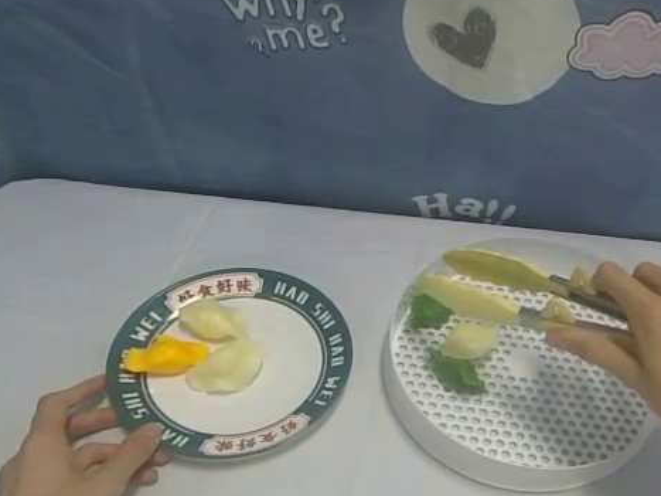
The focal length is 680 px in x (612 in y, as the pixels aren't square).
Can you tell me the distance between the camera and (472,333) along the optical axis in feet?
1.807

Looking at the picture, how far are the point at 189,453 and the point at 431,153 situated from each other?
0.333m

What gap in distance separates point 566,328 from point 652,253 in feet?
0.990

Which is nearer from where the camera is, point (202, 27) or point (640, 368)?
point (640, 368)

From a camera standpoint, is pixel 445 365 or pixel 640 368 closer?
pixel 640 368

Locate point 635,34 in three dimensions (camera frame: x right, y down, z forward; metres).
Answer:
(0.213, -0.167, 0.461)

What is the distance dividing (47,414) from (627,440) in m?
0.408

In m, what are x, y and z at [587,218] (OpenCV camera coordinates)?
(0.245, -0.032, 0.625)

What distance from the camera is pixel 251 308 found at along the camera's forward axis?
1.888ft

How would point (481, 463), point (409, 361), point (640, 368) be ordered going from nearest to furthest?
point (640, 368) → point (481, 463) → point (409, 361)

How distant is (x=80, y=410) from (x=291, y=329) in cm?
16.3

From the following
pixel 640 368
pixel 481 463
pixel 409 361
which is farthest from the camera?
pixel 409 361

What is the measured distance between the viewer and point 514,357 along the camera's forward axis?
0.539 m

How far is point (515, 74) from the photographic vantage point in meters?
0.507

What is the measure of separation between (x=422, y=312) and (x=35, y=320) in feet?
0.994

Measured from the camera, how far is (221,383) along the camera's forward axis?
1.743ft

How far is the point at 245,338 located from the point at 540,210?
0.300m

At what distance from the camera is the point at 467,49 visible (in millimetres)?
499

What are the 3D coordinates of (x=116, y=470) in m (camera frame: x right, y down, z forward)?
(-0.130, 0.154, 0.445)

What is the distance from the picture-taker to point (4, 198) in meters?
0.676

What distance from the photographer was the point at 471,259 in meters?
0.507

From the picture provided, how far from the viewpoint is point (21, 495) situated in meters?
0.417

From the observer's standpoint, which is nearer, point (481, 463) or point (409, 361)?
point (481, 463)
